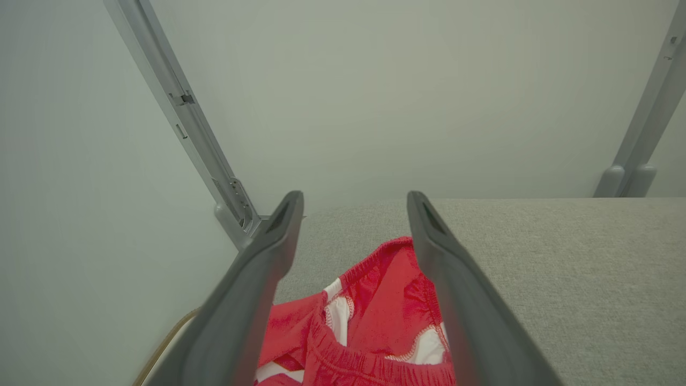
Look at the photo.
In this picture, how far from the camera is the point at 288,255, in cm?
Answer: 8.7 centimetres.
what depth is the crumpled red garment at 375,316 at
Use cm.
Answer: 21.7 centimetres.
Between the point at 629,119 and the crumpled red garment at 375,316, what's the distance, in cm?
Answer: 64.2 centimetres.
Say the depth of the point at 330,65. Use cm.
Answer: 54.7 centimetres.
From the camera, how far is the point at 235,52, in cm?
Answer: 56.9 centimetres.
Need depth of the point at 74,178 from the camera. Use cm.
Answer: 37.1 centimetres.
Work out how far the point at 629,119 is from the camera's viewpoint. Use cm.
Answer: 48.5 centimetres.
